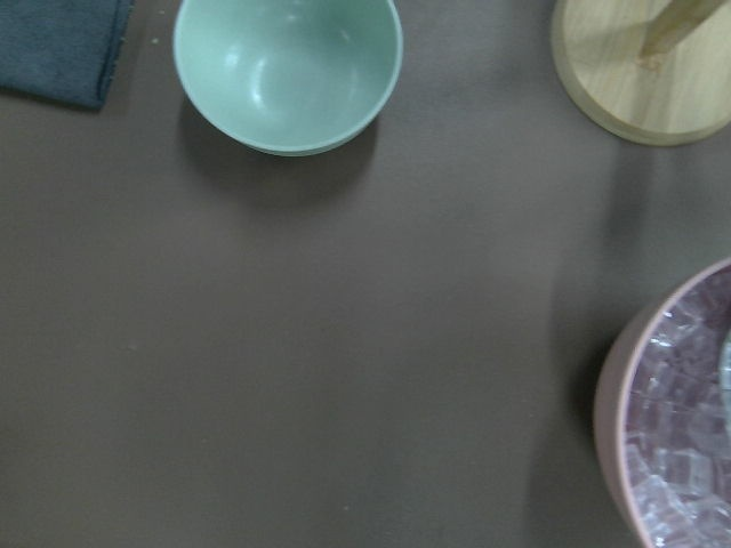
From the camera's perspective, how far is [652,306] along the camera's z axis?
27.1 centimetres

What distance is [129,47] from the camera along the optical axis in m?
0.369

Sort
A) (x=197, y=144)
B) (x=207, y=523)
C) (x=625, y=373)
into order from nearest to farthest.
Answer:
(x=625, y=373)
(x=207, y=523)
(x=197, y=144)

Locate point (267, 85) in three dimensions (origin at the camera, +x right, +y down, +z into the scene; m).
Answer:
(-0.068, -0.128, 0.361)

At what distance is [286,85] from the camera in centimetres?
36.2

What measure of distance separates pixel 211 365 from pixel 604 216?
284mm

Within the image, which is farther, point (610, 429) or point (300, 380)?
point (300, 380)

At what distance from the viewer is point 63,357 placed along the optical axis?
0.344 metres

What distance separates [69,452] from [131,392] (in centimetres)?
5.4

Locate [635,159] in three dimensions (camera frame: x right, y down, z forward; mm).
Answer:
(188, -79, 369)

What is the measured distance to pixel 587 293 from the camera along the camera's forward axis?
1.174 ft

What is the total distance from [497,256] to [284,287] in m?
0.145

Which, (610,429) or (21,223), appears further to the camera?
(21,223)

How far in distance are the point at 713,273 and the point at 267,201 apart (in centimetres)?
26.3

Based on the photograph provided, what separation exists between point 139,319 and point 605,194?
327mm

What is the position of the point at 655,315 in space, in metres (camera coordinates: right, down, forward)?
(0.140, 0.021, 0.257)

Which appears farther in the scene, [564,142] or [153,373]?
[564,142]

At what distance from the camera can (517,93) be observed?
1.223 ft

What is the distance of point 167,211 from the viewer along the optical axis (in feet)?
1.170

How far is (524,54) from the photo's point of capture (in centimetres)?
37.6

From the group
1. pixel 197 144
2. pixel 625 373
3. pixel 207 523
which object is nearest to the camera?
pixel 625 373

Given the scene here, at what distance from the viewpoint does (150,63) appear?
14.49 inches

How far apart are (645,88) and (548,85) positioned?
0.065 metres
